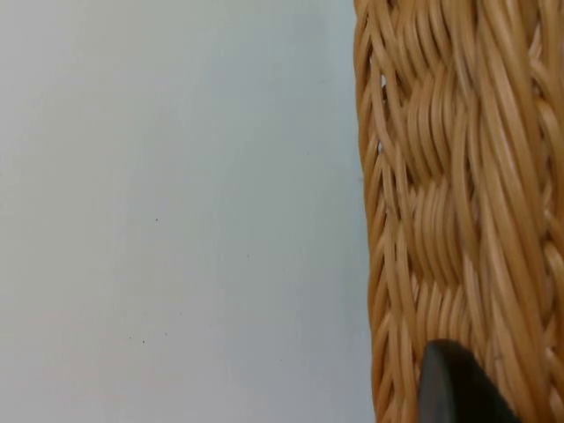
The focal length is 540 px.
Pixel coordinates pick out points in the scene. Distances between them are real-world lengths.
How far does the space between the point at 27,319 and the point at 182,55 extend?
162mm

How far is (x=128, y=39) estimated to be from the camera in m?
0.293

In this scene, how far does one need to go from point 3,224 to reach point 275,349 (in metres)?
0.149

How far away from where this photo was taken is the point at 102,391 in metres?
0.251

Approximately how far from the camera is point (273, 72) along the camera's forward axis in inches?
13.35

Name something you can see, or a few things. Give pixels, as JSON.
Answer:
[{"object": "basket", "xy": [458, 177]}]

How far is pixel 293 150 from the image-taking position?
0.335m

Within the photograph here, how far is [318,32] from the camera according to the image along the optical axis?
0.365 m

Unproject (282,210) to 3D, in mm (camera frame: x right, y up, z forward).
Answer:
(-2, 6, 321)

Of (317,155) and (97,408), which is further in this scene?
(317,155)

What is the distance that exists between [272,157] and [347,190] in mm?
57

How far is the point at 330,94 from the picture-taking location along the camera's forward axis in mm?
360

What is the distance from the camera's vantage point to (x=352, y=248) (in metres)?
0.342

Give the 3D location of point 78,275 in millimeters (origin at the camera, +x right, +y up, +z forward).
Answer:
(-97, -26, 256)

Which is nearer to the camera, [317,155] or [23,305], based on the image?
[23,305]

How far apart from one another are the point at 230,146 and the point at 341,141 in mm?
83

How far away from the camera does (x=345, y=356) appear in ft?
1.055
